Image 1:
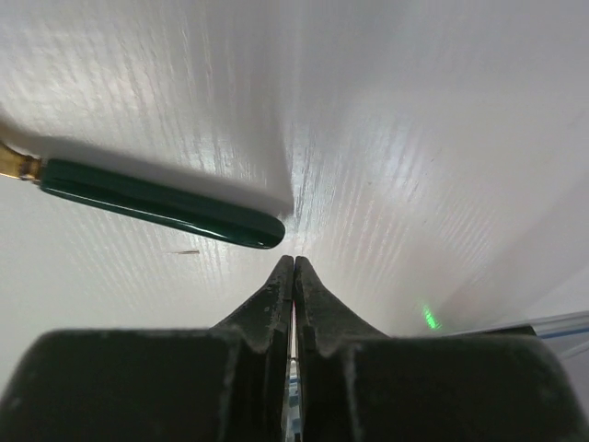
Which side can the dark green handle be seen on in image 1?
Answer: Left
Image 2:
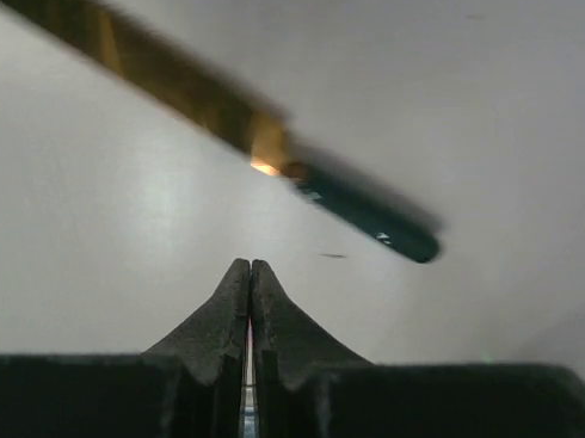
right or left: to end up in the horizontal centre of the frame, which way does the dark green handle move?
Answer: Left
